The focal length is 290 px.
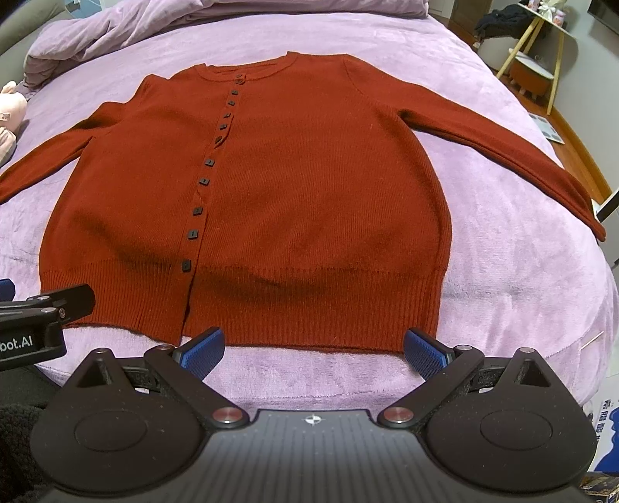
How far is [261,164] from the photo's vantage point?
0.969ft

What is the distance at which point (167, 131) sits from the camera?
1.090 ft

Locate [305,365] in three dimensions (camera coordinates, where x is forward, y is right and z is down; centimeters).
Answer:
(22.2, -0.6, 8.2)

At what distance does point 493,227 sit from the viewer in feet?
0.840

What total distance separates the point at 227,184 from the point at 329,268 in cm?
14.1

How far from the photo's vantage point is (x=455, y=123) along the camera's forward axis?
0.332m

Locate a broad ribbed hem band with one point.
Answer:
[309,305]

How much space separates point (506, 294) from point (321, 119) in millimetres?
298

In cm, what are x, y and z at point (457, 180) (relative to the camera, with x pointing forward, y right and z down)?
(28.5, 16.2, -9.3)

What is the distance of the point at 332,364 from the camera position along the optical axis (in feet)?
0.731

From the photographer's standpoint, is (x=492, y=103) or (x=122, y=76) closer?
(x=492, y=103)

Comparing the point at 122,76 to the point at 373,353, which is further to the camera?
the point at 122,76

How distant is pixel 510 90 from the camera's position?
4.726 feet

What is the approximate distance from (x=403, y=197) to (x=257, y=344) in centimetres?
19.2

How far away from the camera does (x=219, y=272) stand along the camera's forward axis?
23.1 cm

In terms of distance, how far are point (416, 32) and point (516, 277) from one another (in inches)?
28.68

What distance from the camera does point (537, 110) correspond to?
136.9 centimetres
